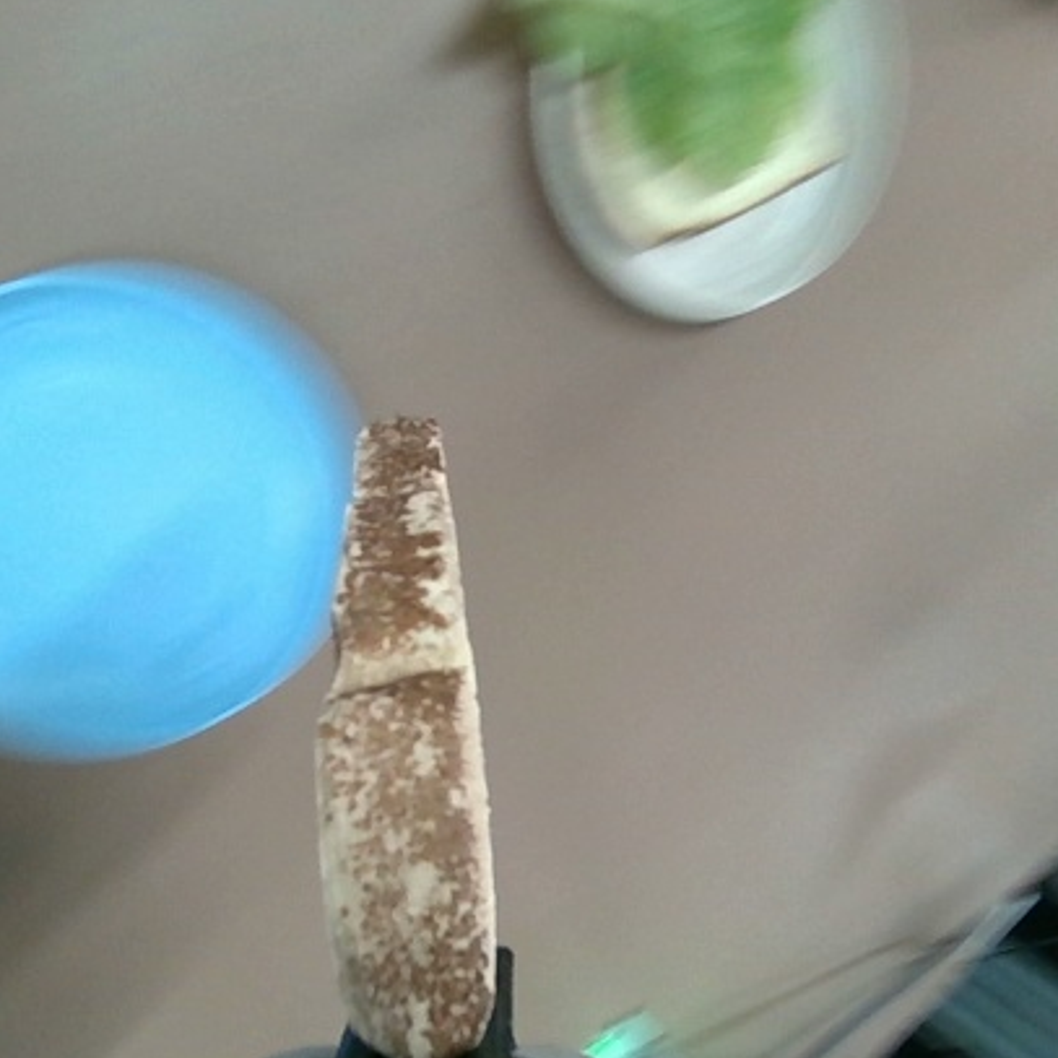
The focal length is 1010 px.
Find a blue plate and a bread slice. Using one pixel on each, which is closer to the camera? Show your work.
Blue plate: at (76, 490), depth ≈ 41.4 cm
Bread slice: at (401, 755), depth ≈ 12.1 cm
Compare the depths: 12.1 < 41.4
Answer: bread slice
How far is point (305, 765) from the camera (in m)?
0.508
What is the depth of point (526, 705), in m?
0.560
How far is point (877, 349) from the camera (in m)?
0.603
